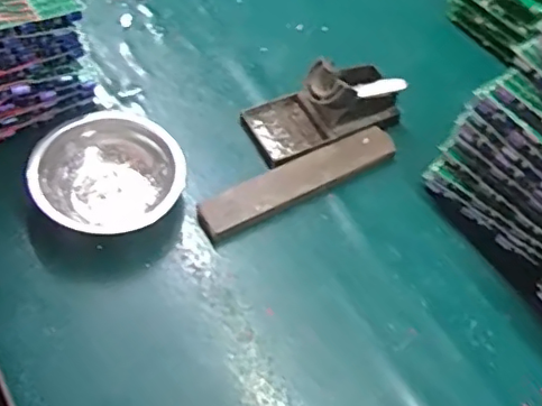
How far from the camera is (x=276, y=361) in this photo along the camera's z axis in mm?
501

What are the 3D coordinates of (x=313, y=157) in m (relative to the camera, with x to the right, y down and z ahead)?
(0.039, -0.042, 0.594)

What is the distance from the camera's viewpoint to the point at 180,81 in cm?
64.8

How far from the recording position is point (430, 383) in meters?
0.508

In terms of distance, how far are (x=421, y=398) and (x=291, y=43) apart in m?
0.394

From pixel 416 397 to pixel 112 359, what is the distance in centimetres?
23.5

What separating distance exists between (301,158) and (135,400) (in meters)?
0.259

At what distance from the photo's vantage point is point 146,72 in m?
0.648

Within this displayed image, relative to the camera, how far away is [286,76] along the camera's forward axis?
0.674 metres

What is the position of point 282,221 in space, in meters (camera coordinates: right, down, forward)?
(0.010, 0.017, 0.574)

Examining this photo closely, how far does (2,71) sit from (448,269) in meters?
0.419

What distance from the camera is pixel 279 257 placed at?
0.553 m

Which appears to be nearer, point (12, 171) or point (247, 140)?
point (12, 171)

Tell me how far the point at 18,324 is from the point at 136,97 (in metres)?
0.252

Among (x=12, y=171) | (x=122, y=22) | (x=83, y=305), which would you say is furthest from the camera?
(x=122, y=22)

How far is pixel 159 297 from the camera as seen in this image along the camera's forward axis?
20.35 inches

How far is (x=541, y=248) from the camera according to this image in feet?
1.804

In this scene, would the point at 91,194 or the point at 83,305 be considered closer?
the point at 83,305

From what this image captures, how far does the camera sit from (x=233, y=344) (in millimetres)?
504

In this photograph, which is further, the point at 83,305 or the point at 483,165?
the point at 483,165

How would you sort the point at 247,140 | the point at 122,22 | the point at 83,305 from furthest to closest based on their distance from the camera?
the point at 122,22, the point at 247,140, the point at 83,305

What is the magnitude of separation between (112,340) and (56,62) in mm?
245

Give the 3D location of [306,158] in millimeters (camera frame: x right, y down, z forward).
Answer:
(33, -41, 592)
